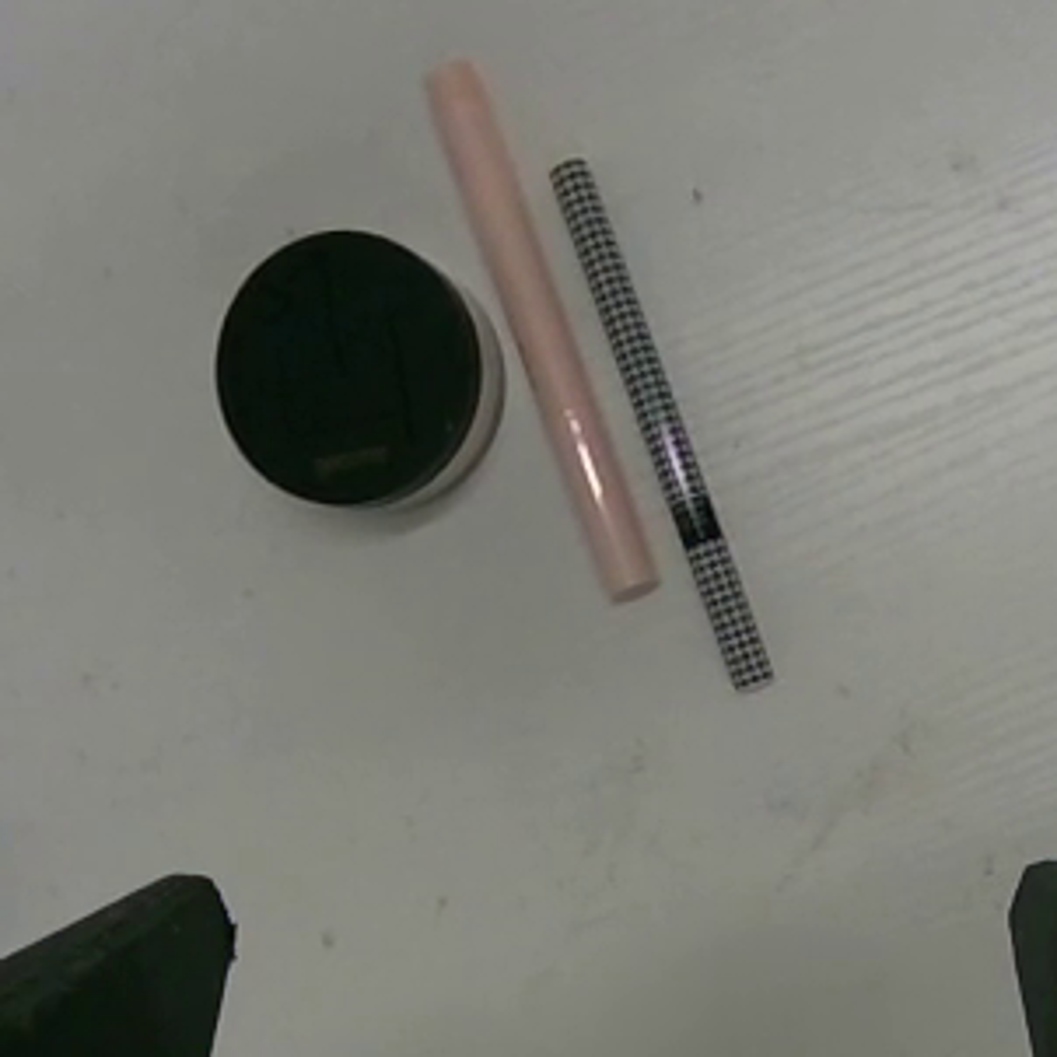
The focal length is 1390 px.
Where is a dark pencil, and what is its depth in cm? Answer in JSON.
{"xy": [659, 421], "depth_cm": 32.4}
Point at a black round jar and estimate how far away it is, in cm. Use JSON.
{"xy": [351, 369], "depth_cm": 31.2}
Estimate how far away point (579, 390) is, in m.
0.326
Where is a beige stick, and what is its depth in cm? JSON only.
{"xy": [537, 323], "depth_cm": 32.6}
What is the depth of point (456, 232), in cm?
33.2
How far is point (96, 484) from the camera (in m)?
0.355
